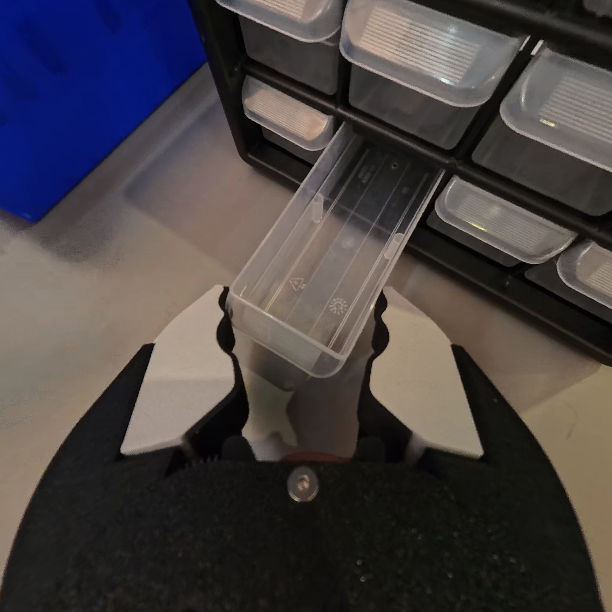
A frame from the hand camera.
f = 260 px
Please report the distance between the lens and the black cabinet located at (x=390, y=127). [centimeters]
Around 11.6cm.

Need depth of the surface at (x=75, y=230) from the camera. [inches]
That's 7.3in.

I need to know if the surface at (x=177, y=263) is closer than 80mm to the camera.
no

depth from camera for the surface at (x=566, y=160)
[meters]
Approximately 0.089m.

